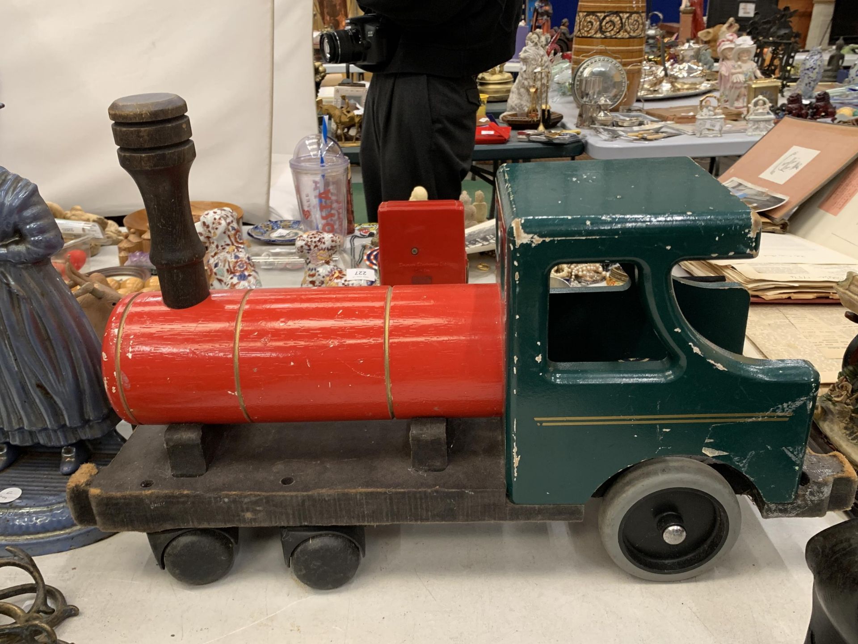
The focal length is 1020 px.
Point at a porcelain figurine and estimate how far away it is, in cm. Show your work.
Pixel: (527, 74)
Opposite edges: (515, 113), (538, 34)
Span in pixels = √((538 − 515)² + (113 − 34)²) = 82 px
Actual span ≈ 22.9 cm
Distance = focal length × actual span ÷ span in pixels = 1020 × 22.9 ÷ 82 = 284.9 cm
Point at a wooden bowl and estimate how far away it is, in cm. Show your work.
Pixel: (195, 211)
Opposite edges: (122, 222), (240, 206)
Span in pixels = √((240 − 122)² + (222 − 206)²) = 119 px
Actual span ≈ 23.9 cm
Distance = focal length × actual span ÷ span in pixels = 1020 × 23.9 ÷ 119 = 204.9 cm
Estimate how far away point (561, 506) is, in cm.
141.2
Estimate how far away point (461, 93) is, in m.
2.205
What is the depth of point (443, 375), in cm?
140.5
